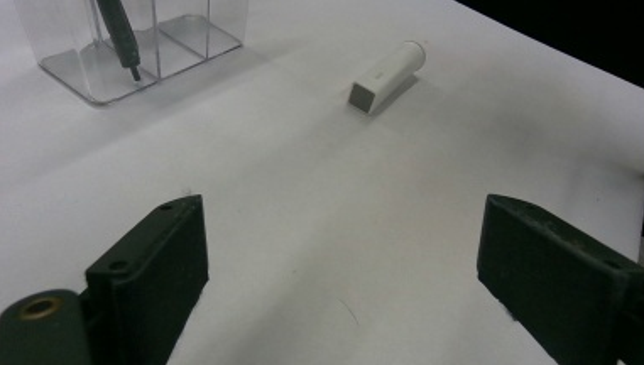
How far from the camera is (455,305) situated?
0.175 m

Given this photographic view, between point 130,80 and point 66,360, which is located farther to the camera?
point 130,80

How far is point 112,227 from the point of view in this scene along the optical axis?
0.519 ft

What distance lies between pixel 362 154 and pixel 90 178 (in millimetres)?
151

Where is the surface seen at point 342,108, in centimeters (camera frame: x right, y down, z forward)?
(1.4, -5.2, 26.1)

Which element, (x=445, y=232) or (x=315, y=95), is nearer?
(x=445, y=232)

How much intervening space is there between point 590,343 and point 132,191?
6.98 inches

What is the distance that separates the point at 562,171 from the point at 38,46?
0.355 metres

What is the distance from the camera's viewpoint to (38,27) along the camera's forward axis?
0.625 feet

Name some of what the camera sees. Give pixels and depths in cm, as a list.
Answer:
- white marker (386, 76): 26.4 cm

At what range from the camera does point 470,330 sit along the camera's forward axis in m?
0.168

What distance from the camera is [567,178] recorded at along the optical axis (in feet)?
0.896

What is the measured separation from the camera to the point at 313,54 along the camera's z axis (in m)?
0.303

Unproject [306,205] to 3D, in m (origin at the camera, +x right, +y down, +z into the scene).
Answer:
(-0.008, 0.012, 0.194)

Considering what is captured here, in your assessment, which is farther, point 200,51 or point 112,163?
point 200,51

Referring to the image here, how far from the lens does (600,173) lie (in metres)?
0.290

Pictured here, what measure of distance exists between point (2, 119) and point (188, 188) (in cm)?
10.3

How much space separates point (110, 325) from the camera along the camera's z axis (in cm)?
6.2
